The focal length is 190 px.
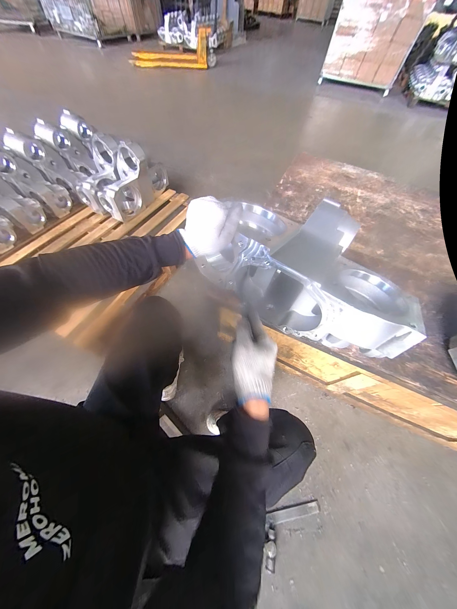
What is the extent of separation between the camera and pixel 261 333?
1.067ft

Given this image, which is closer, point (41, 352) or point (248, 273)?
point (248, 273)

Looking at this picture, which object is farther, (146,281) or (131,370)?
(131,370)

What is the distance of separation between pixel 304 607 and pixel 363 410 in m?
0.615

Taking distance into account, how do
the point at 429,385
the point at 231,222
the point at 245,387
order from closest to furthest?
the point at 245,387 < the point at 231,222 < the point at 429,385

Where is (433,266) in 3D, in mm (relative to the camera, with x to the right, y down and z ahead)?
(631, -118, 593)

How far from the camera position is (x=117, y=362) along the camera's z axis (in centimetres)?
83.8

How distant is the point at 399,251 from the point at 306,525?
951 millimetres

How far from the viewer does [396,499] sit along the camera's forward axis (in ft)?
2.261

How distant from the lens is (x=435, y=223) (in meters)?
0.694

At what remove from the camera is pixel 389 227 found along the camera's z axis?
66.6 cm

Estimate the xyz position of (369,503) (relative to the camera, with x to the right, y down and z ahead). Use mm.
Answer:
(498, 704, 682)

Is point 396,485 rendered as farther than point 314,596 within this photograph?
Yes

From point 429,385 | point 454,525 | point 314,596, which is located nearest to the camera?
point 429,385

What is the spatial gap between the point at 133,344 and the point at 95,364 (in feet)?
0.542

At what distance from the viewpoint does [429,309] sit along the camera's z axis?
511 millimetres

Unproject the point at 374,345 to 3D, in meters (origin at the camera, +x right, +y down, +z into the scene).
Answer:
(0.256, 0.072, 0.337)

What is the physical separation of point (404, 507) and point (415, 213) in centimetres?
106.1

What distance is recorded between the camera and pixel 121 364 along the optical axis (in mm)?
843

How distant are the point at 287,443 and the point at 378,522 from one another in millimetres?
694

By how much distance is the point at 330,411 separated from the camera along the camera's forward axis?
0.834m

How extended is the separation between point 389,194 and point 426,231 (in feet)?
0.729

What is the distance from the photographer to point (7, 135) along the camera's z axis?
901 millimetres
